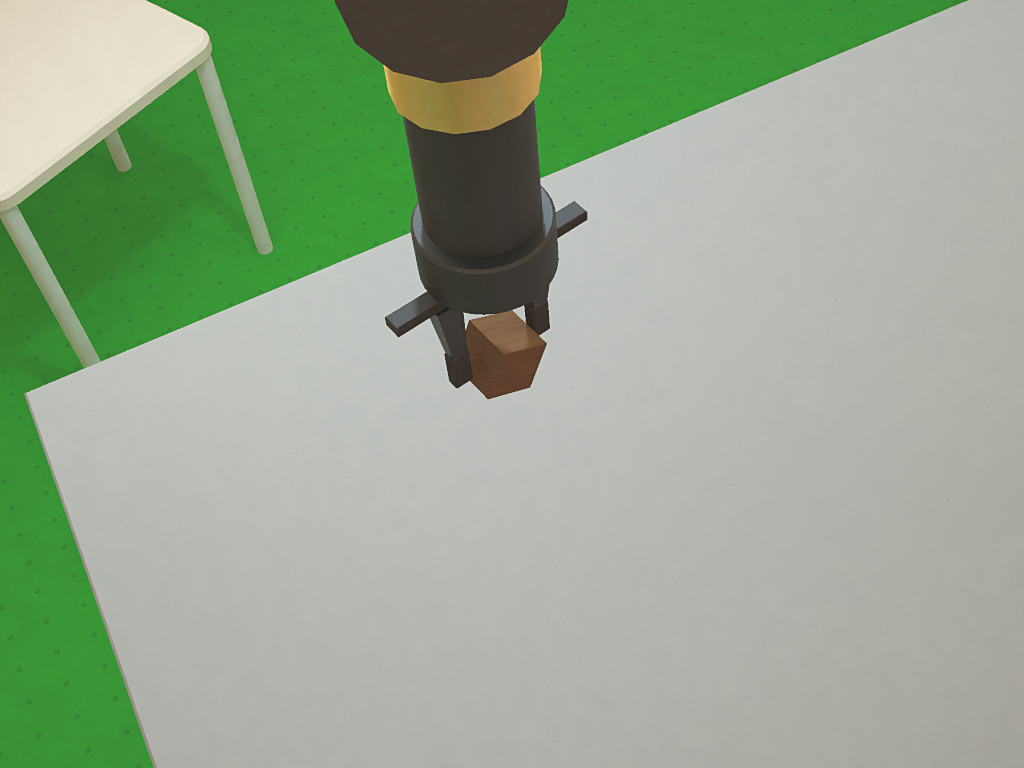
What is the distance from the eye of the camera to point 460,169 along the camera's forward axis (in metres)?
0.476

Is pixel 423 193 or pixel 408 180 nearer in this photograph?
pixel 423 193

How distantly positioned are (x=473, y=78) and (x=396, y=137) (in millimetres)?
2059

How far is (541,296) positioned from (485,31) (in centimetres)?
19.6

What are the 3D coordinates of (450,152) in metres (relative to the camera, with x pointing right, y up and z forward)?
(-0.023, 0.085, 0.470)

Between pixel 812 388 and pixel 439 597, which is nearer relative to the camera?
pixel 439 597

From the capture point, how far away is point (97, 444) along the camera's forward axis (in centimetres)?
90.6

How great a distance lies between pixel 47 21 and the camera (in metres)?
1.974

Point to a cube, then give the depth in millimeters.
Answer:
(503, 353), 583 millimeters

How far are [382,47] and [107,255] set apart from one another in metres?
2.022

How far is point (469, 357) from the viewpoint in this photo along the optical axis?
0.585m

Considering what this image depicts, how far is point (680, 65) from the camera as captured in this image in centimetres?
250.3

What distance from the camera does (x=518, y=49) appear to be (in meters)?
0.416

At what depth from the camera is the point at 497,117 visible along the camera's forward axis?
1.494ft

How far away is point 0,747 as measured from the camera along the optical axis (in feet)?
5.765

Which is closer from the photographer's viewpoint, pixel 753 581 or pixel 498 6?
pixel 498 6

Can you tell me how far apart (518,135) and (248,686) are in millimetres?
451

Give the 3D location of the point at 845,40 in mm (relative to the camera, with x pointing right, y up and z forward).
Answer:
(655, 675, 2512)
